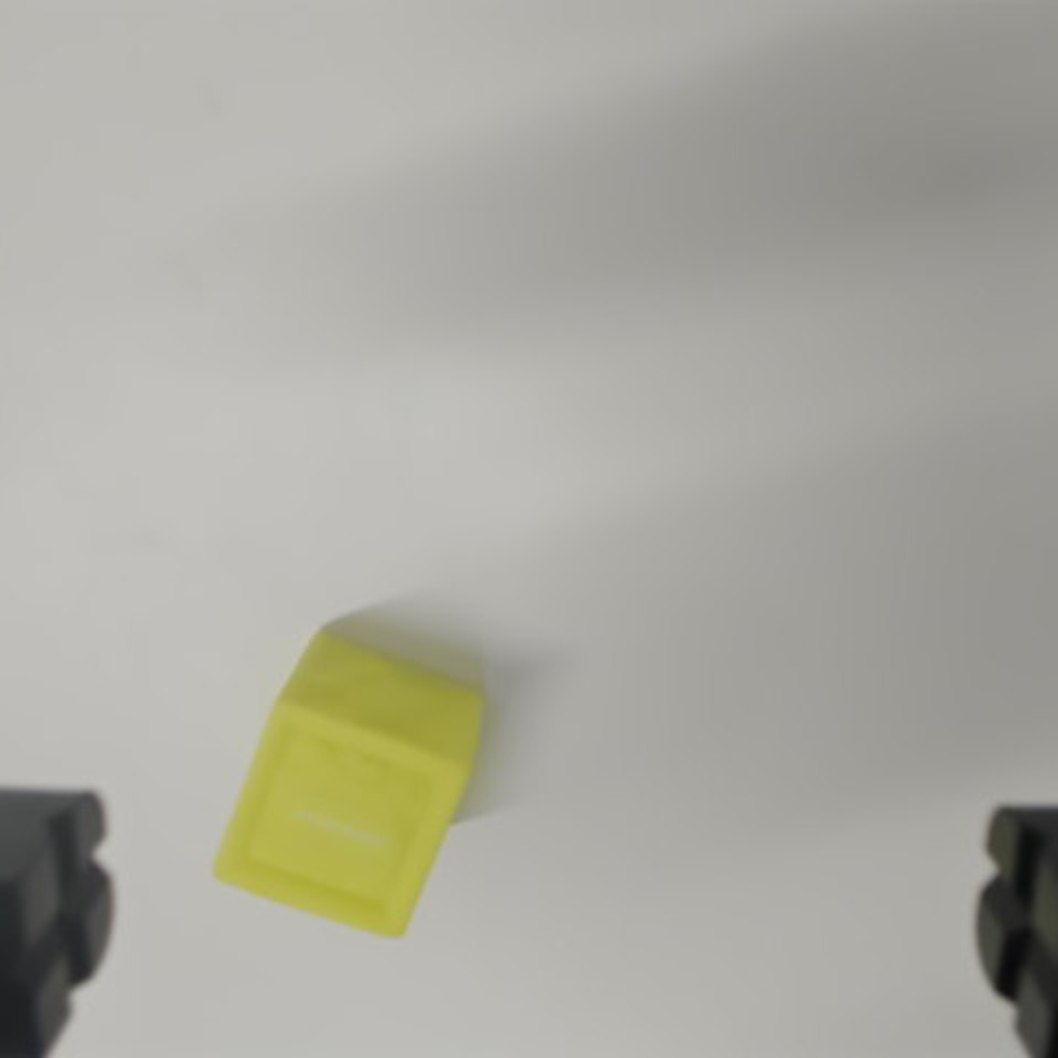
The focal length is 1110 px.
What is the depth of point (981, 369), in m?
0.32
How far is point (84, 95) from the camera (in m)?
0.30
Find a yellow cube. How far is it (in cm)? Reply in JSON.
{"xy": [364, 761], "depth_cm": 29.2}
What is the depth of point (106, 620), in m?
0.34
